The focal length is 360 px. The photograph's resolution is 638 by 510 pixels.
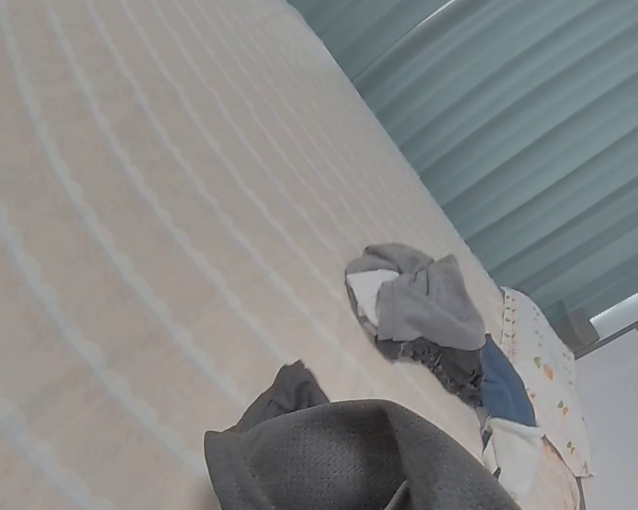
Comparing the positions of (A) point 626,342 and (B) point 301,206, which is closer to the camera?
(B) point 301,206

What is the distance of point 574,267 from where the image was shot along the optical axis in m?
1.417

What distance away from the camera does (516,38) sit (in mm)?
1332

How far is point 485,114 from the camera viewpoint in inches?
58.29

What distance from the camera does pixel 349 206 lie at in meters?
0.729

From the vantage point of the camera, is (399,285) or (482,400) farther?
(482,400)

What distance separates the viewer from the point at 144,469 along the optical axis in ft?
0.764

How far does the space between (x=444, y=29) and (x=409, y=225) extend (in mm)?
1176

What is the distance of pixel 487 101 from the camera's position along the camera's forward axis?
146.6cm

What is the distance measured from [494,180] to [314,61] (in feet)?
3.125

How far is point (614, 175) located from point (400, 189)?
1083mm

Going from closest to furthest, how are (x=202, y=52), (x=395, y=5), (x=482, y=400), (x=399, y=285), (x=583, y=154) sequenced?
(x=399, y=285)
(x=482, y=400)
(x=202, y=52)
(x=583, y=154)
(x=395, y=5)

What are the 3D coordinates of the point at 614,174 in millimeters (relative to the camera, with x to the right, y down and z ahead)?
(1295, -418, 1233)

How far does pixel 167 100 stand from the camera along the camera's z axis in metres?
0.498

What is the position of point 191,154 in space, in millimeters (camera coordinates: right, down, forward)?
(-169, -129, 475)

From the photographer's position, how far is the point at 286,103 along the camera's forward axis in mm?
800

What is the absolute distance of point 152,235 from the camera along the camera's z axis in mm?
365

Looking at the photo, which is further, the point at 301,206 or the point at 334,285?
the point at 301,206

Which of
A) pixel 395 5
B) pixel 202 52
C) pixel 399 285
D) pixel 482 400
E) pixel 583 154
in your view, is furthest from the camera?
pixel 395 5

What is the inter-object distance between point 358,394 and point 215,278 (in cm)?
21.7

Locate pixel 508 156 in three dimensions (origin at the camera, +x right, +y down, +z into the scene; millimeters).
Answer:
(841, -481, 1469)

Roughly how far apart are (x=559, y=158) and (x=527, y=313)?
79.9 cm

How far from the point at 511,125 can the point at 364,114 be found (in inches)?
28.34
